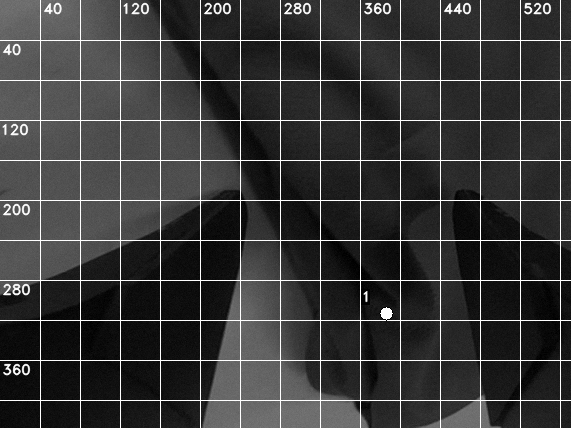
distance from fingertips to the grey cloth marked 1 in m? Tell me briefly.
Around 0.037 m, I'd say.

